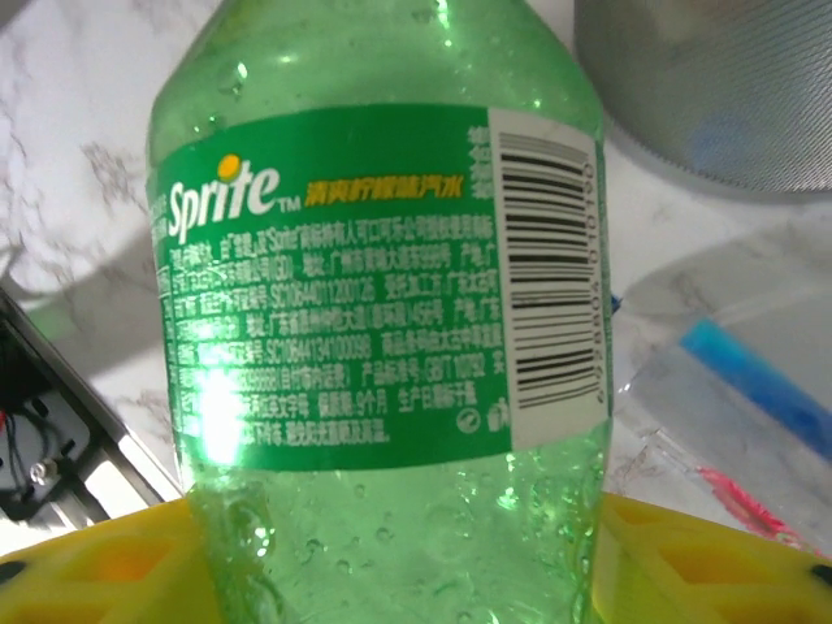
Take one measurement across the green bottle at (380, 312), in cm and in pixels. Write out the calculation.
Actual size ≈ 6.4 cm
Opposite edges: (163, 312), (609, 312)
Size in the image = 609 - 163 = 446 px
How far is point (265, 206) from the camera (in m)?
0.06
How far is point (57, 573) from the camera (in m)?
0.06
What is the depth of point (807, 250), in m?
0.26
